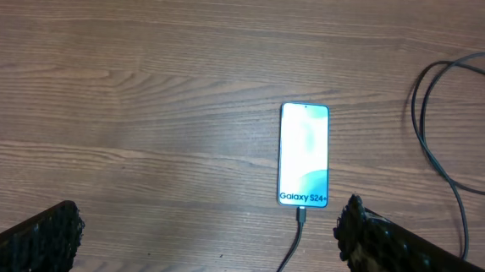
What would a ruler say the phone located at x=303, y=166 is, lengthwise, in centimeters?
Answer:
15.7
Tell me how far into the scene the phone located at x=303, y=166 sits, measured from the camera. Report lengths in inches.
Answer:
16.5
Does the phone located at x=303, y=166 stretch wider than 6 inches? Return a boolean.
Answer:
False
